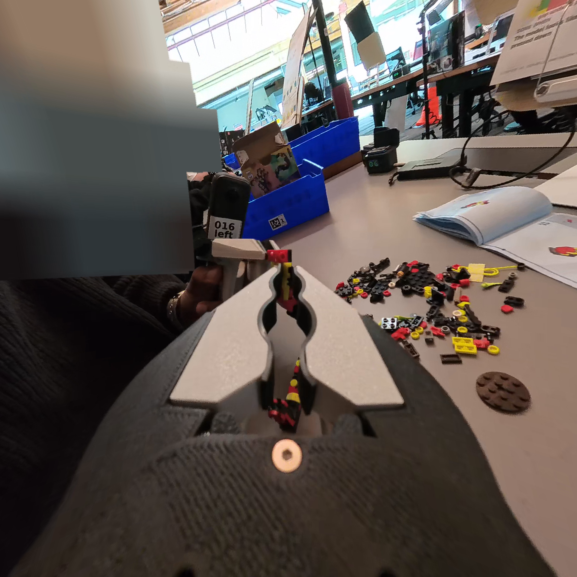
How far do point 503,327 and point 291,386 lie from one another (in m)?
0.213

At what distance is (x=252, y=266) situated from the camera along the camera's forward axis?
24.0cm

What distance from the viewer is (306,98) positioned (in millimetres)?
4193

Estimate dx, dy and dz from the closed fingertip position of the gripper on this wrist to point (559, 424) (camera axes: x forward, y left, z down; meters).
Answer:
(0.013, -0.185, 0.107)

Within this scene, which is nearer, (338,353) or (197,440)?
(197,440)

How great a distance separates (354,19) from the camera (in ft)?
6.971

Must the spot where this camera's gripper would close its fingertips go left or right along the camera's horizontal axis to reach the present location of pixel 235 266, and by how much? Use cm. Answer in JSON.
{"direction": "left", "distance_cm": 4.4}

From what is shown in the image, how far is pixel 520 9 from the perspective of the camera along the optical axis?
0.286 m

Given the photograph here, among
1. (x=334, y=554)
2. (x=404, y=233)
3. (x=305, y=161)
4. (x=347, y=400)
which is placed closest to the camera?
(x=334, y=554)

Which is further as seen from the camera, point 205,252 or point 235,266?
point 205,252

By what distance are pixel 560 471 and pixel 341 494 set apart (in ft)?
0.667

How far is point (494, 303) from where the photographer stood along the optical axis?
0.824 feet

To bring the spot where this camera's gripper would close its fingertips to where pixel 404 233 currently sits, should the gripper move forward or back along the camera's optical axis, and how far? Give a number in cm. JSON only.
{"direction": "forward", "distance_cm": 25.8}

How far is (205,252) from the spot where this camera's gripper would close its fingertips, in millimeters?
105

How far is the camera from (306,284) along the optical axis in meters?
0.114

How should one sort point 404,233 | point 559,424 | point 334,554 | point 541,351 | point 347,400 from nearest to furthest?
point 334,554
point 347,400
point 559,424
point 541,351
point 404,233

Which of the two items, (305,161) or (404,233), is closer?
(404,233)

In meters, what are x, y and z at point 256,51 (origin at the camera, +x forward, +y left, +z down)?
(4.868, 0.644, -4.771)

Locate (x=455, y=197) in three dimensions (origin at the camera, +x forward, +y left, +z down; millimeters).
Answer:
(433, -298, -162)

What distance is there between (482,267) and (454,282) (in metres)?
0.038

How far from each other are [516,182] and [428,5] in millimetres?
2064

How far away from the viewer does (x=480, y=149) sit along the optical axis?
551mm

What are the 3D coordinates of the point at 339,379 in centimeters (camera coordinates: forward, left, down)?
(7.0, -1.5, 2.6)

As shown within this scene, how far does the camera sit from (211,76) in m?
4.893

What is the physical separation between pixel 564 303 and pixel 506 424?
0.139m

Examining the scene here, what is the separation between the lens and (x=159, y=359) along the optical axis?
0.076m

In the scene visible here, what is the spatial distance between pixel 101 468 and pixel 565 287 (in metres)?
0.363
